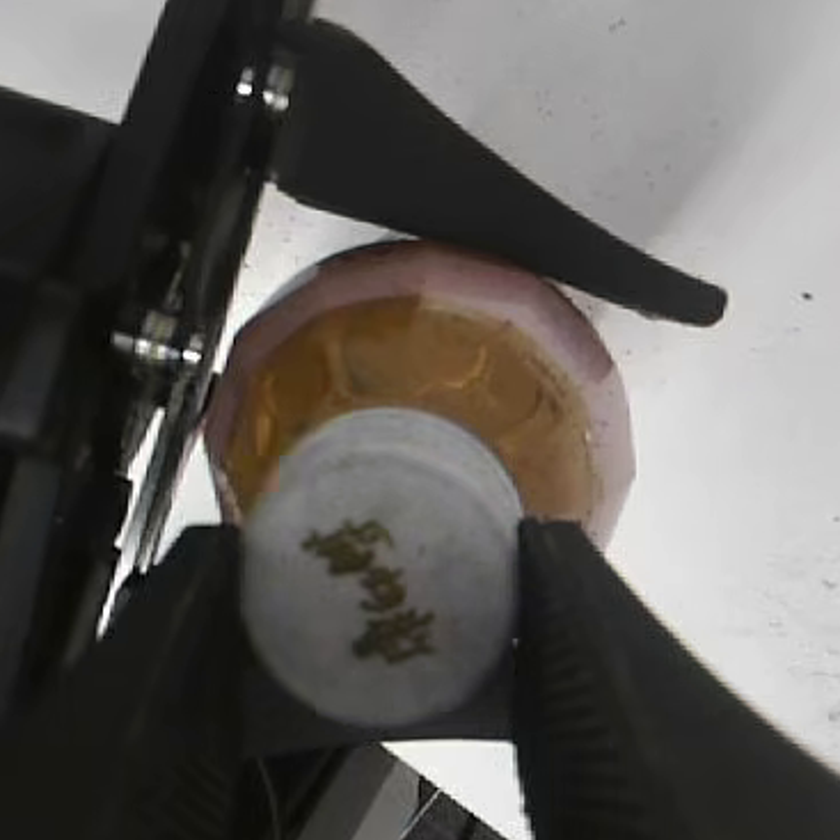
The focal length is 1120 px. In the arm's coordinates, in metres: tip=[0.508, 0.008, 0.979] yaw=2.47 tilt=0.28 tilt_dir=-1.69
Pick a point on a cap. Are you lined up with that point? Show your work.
Cap: pixel (378, 591)
Where the gripper would land: (383, 612)
Offset right in the image: about 0.001 m
Offset up in the image: about 0.008 m
Image right, in the arm's axes = (cos(yaw), sin(yaw)) = (cos(2.47), sin(2.47)) = (-0.783, 0.622)
Image up, in the arm's axes = (-sin(yaw), cos(yaw)) = (-0.622, -0.783)
Move = offset right * image right + offset up * image up = 0.001 * (-0.783, 0.622) + 0.008 * (-0.622, -0.783) = (-0.006, -0.006) m
New position = tip + move = (0.508, 0.008) + (-0.006, -0.006) = (0.502, 0.002) m
Distance to move = sqrt((-0.006)^2 + (-0.006)^2) = 0.008 m
Lined up (within 0.02 m)? 0.008 < 0.02, so yes
